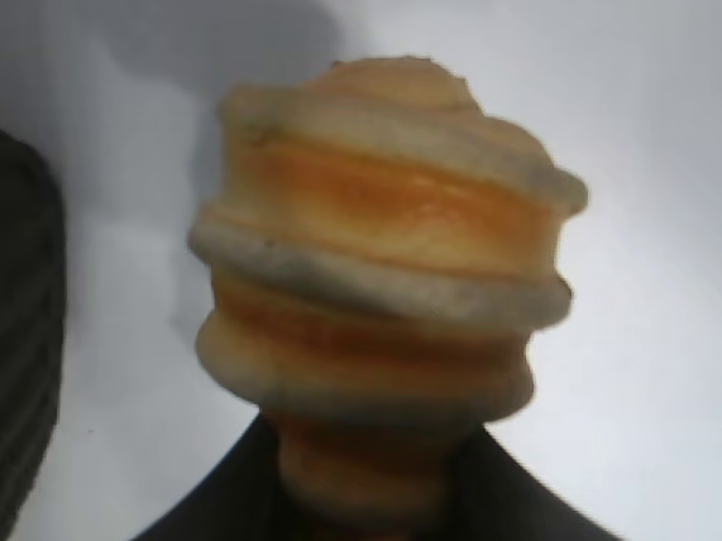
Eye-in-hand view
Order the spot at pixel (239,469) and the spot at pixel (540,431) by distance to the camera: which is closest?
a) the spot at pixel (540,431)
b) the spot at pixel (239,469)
b
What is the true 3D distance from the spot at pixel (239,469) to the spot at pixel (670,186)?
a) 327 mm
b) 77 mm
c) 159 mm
c
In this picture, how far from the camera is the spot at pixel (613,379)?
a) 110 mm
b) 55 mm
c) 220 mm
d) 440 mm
c
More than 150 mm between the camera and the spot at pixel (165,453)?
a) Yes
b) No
a
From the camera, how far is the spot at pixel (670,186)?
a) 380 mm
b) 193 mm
b
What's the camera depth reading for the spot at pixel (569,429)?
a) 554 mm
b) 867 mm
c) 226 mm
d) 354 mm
c
